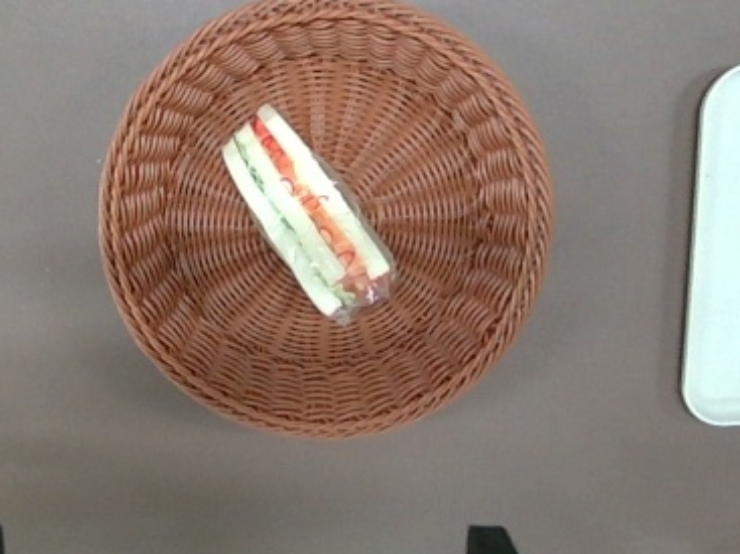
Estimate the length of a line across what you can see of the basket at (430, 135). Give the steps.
Physical size ≈ 28.8 cm
Edge pixels: (101, 215), (551, 215)
Size in the image = 551 - 101 = 450 px
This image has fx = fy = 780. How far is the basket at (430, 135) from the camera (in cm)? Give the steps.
Depth = focal length · physical size / size in the image = 780 · 28.8 / 450 = 49.9 cm
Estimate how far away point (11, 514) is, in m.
0.622
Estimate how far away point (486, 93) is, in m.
0.479
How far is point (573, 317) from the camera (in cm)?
57.8
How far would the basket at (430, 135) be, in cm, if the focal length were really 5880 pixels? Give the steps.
Depth = focal length · physical size / size in the image = 5880 · 28.8 / 450 = 376.3 cm
